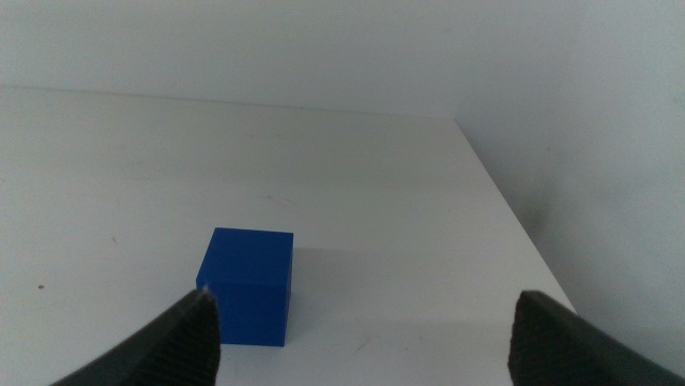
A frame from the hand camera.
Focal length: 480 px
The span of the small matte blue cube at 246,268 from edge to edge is 5.1 centimeters.
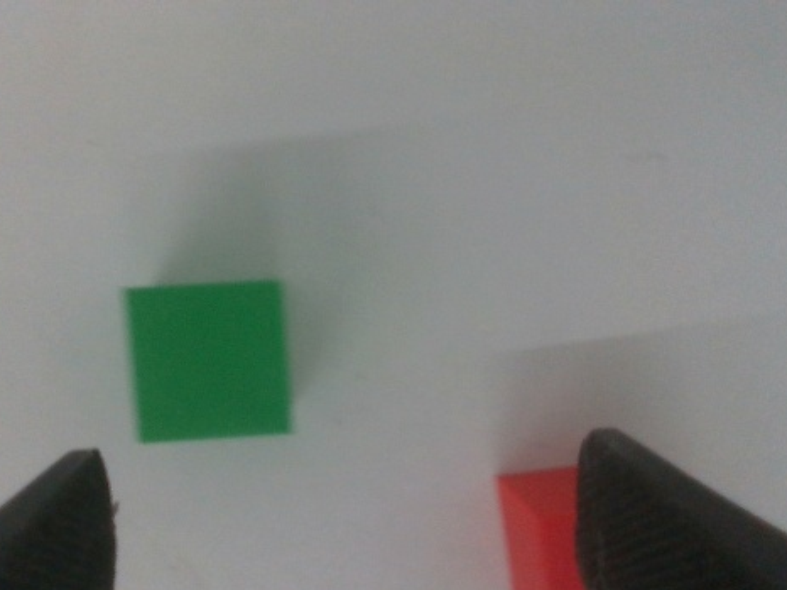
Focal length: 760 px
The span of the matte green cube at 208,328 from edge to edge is 4.6 centimeters.
